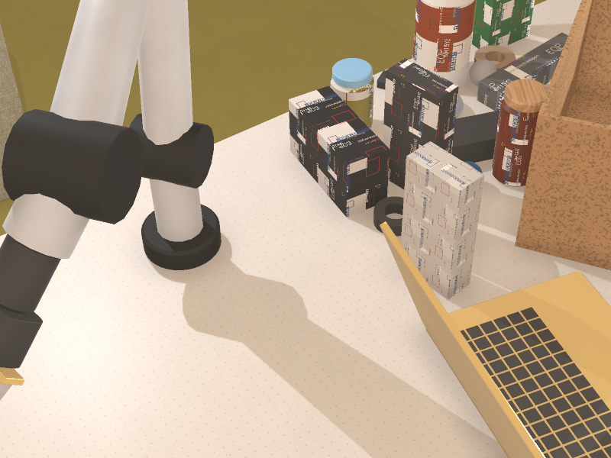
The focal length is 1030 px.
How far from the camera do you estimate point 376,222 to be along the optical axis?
139.1 cm

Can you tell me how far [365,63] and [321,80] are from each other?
1.387 m

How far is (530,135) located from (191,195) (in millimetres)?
462

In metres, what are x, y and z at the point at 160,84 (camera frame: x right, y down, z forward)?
(-0.167, -0.166, 1.180)

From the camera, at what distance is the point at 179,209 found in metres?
1.297

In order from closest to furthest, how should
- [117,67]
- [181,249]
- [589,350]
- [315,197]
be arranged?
[117,67] → [589,350] → [181,249] → [315,197]

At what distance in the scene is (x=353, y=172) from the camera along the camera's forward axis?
1.363m

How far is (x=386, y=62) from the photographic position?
115.02 inches

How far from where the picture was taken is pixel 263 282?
1.329 meters

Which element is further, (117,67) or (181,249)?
(181,249)

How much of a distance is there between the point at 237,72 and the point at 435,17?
1.434 meters

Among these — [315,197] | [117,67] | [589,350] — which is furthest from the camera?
[315,197]

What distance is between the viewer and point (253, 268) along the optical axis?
1.347 metres

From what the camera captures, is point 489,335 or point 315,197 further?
point 315,197

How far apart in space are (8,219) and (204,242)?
0.514 m

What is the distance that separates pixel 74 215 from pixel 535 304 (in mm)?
661

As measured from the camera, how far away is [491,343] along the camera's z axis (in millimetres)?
1233

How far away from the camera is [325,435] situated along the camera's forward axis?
1157 millimetres

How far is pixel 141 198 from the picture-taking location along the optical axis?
4.752 feet

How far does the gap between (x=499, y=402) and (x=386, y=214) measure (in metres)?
0.509

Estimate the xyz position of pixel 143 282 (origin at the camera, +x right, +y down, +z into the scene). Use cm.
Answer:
(-20.9, 6.9, 133.3)

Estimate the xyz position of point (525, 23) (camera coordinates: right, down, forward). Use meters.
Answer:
(0.362, -0.340, 1.698)

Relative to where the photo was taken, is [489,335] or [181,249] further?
[181,249]
